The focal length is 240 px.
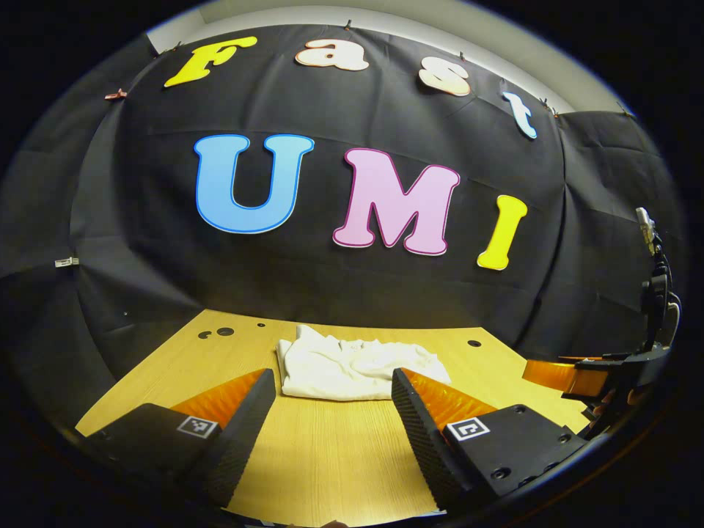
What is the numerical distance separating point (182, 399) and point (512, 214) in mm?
1090

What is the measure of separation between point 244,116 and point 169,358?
0.774 metres

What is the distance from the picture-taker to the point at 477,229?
0.682 m

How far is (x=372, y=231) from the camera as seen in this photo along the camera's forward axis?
64.5 centimetres

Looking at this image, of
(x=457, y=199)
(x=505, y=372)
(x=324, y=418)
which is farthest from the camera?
(x=457, y=199)

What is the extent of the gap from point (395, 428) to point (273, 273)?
1.823 ft

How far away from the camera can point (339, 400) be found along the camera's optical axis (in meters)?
0.395

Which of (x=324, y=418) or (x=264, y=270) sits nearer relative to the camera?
(x=324, y=418)

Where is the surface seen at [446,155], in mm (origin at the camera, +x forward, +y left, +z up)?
(599, -292, 372)

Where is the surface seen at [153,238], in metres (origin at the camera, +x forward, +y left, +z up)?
(0.547, 0.628, 0.097)

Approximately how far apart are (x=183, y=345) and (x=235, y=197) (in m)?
0.492

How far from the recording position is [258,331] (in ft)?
2.146

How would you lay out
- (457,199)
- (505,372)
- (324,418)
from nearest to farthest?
1. (324,418)
2. (505,372)
3. (457,199)

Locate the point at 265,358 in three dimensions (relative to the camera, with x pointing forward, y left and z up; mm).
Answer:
(522, 216, -274)

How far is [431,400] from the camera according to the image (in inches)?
3.84

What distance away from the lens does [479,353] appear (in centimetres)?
61.3

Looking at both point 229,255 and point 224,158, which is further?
point 229,255

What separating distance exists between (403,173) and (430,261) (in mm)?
308

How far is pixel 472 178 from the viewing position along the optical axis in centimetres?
62.7

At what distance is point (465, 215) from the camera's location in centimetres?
66.2

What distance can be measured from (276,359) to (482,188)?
0.837 m

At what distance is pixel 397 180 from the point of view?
603 millimetres
